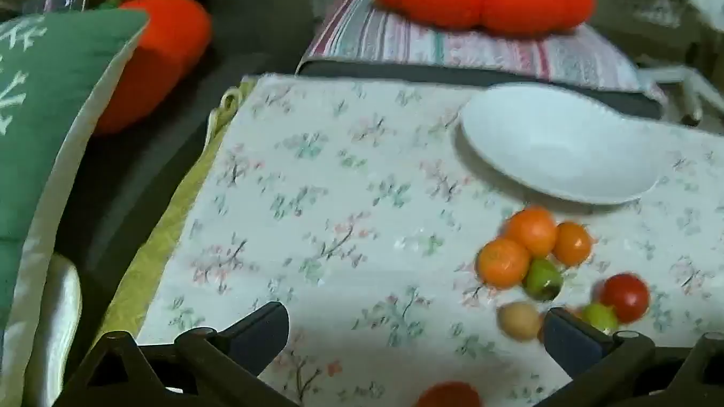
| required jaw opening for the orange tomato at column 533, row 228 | 3 centimetres |
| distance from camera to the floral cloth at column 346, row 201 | 34 centimetres |
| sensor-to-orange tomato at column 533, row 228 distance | 26 centimetres |
